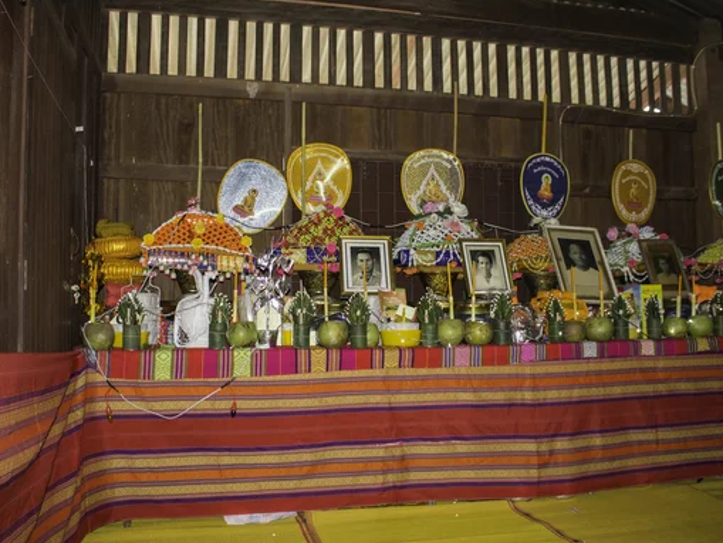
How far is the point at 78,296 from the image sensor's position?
347 centimetres

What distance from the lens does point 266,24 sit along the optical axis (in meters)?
4.80

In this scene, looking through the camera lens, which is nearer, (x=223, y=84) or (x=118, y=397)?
(x=118, y=397)

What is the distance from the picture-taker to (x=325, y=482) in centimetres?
286

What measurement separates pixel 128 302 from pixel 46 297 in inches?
13.2

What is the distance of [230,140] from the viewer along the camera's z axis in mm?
4607

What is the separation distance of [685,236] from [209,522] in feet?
14.9

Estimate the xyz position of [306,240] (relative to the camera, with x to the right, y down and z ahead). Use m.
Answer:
(-0.34, -0.19, 3.97)

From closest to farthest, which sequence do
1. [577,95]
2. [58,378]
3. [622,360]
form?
[58,378] → [622,360] → [577,95]

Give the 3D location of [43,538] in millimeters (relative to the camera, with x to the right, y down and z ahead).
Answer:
(-1059, 887, 2138)

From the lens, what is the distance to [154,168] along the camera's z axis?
175 inches

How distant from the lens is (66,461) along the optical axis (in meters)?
2.39

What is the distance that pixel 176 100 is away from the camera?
456 cm

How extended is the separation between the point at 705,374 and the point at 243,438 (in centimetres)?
243

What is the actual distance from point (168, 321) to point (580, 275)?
2535 mm

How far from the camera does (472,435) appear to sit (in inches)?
118

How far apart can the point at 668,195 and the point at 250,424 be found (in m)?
4.25

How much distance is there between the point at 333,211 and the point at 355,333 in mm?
1314

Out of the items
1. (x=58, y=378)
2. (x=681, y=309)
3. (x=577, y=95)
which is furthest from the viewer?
(x=577, y=95)

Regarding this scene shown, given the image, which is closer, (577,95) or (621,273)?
(621,273)

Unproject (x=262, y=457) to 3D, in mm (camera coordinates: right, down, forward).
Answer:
(-436, 814, 2806)

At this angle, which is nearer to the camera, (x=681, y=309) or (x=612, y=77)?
(x=681, y=309)

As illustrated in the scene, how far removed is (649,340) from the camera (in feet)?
11.0
